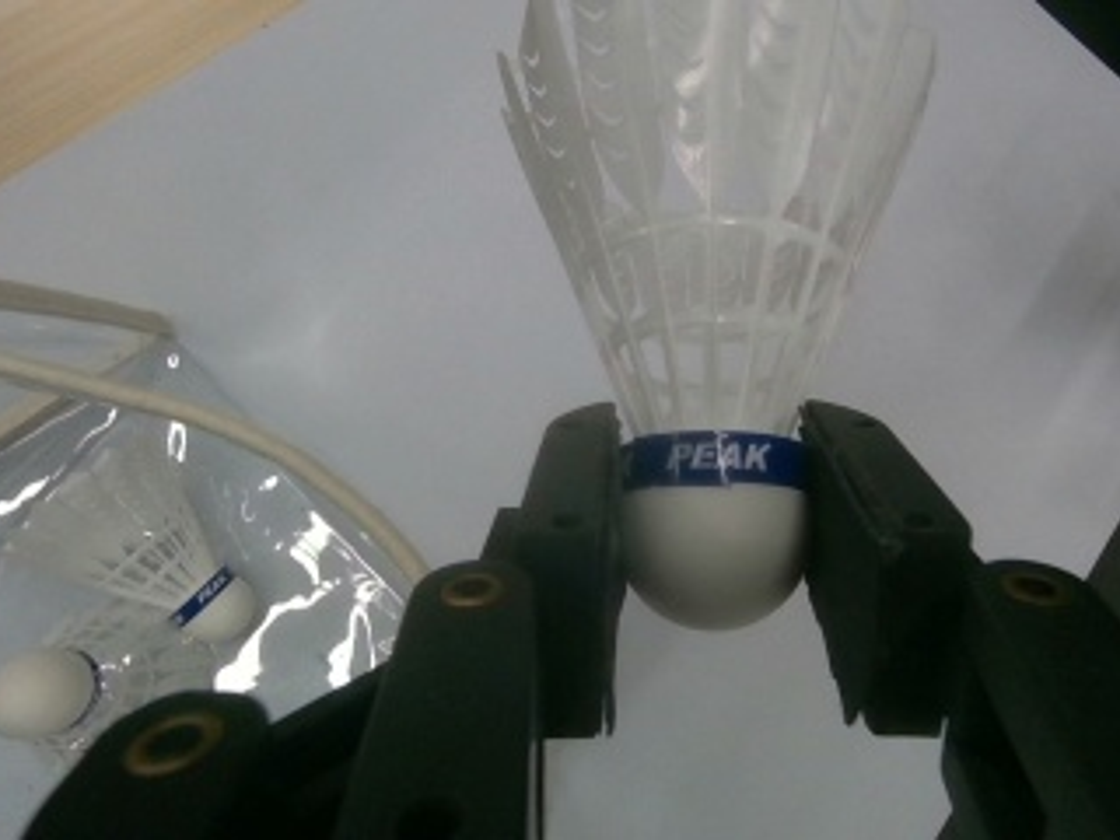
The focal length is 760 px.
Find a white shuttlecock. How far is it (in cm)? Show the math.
Location: (113, 533)
Edge pixels: (125, 597), (177, 479)
Size in pixels = √((177 − 125)² + (597 − 479)²) = 129 px
True size ≈ 4.7 cm
Distance from the camera = focal length × true size / size in pixels = 760 × 4.7 / 129 = 27.7 cm
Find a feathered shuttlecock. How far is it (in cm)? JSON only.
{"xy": [113, 659], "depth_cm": 27.2}
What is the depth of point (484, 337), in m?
0.356
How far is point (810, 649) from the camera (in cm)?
35.9
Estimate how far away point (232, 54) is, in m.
0.358
